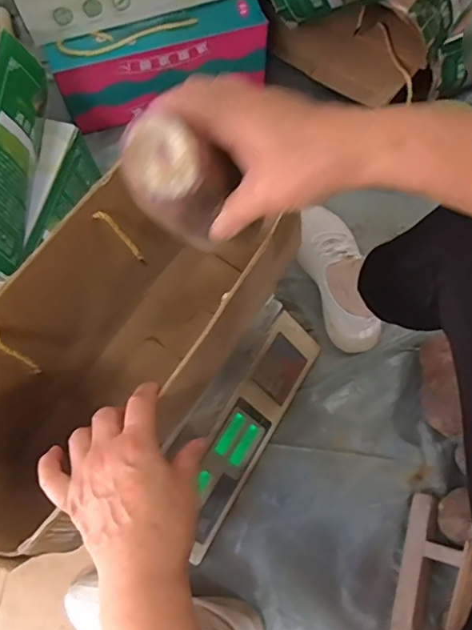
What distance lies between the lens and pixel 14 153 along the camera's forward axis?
59.6 cm

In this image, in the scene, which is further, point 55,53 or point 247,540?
point 55,53

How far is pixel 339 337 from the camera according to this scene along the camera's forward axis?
0.749m

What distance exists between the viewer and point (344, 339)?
2.445ft

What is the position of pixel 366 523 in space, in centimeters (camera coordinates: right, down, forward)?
(17.6, 28.0, 69.3)

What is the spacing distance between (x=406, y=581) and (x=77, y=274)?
0.555 m

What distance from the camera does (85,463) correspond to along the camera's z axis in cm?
34.4

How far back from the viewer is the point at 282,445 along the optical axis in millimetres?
713

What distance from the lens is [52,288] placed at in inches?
18.92

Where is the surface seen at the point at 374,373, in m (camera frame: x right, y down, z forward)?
(0.204, 0.086, 0.757)

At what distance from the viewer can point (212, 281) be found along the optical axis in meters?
0.684

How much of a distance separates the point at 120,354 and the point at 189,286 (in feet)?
0.412

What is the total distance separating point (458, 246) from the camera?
416 mm

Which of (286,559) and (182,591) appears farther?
(286,559)

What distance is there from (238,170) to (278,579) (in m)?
0.564

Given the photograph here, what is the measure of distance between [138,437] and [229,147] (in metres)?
0.191

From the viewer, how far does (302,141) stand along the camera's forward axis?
28.2 centimetres

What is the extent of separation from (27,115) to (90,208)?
0.255m

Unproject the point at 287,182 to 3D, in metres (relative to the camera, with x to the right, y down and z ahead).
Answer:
(0.030, -0.076, 0.295)

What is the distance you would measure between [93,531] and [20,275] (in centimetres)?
21.5

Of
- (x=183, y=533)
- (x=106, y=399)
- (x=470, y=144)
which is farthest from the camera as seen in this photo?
(x=106, y=399)

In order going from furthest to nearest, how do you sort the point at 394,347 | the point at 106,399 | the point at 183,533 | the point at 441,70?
the point at 441,70 → the point at 394,347 → the point at 106,399 → the point at 183,533

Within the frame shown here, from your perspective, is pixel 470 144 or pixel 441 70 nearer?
pixel 470 144
